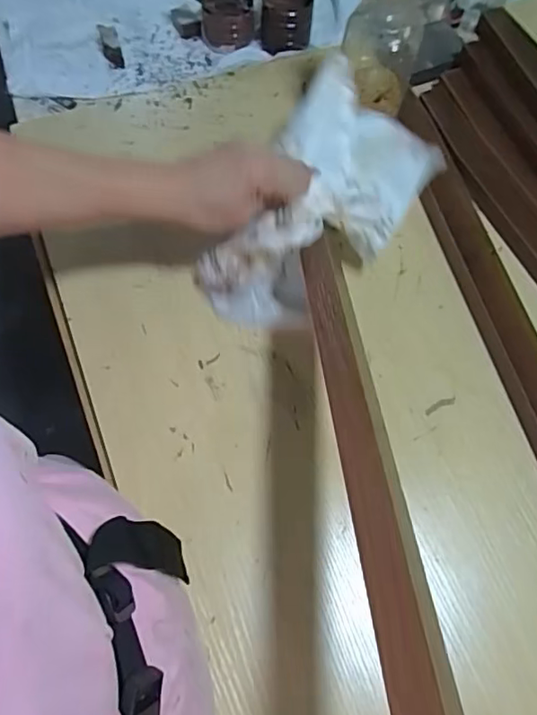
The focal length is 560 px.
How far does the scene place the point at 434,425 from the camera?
505mm

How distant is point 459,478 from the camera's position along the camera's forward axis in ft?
1.582

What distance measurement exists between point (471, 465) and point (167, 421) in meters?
0.270

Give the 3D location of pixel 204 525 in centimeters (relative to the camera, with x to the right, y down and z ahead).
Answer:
(-5.3, 14.2, 47.4)

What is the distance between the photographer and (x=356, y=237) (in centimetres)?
51.3

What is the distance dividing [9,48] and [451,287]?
60.3 centimetres

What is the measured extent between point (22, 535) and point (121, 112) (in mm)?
554

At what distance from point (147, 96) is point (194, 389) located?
37.1 cm

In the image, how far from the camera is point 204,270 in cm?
53.4

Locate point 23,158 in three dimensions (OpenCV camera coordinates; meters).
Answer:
(-0.171, -0.140, 0.397)

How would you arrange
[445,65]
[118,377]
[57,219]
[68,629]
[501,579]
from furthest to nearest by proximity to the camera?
1. [445,65]
2. [118,377]
3. [501,579]
4. [57,219]
5. [68,629]

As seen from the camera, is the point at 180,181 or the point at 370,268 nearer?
the point at 180,181

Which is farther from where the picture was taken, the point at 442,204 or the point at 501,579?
the point at 442,204

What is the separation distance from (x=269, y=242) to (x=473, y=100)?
35.5 centimetres

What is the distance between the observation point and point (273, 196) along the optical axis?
0.469 meters

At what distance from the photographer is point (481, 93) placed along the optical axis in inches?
25.34

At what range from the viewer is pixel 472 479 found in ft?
1.582

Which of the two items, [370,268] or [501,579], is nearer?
[501,579]

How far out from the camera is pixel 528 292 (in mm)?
572

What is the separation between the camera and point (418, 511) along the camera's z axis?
470 millimetres

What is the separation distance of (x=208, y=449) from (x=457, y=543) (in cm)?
22.4

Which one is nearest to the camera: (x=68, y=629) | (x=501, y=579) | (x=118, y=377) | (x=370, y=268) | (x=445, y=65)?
(x=68, y=629)

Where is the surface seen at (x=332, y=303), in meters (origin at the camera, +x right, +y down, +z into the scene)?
(0.049, -0.041, 0.420)
